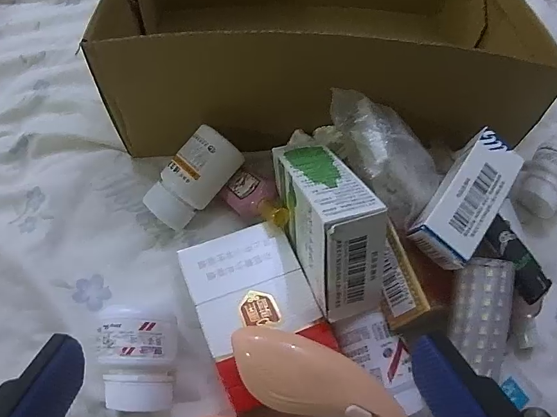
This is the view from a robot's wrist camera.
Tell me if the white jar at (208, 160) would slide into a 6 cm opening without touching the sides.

Yes.

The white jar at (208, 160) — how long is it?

5.7 cm.

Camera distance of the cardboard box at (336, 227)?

14.6 cm.

